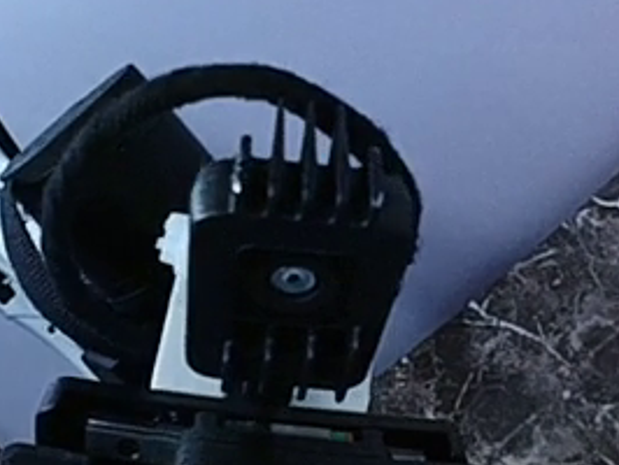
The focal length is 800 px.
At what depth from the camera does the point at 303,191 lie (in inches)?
5.12

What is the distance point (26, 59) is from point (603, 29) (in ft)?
1.86

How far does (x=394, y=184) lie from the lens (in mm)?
132

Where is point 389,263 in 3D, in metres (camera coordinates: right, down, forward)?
(0.014, 0.005, 0.136)

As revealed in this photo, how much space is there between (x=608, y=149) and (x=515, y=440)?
35.3cm

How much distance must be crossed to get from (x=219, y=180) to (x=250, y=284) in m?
0.02

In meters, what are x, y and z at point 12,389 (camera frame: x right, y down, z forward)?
(-0.284, 0.160, 0.736)

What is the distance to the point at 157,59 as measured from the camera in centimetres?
66.9

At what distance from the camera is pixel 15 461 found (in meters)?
0.15

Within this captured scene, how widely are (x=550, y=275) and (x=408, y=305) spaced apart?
0.15 meters

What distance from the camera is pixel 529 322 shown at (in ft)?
2.30

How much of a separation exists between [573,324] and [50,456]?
0.58 meters

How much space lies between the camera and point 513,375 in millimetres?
664

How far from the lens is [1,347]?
0.72 meters

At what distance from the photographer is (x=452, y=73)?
74.3 cm

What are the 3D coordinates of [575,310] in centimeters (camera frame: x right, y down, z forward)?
(23.3, 7.1, 67.3)

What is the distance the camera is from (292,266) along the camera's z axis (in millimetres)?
137

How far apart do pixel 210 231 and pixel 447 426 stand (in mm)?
94
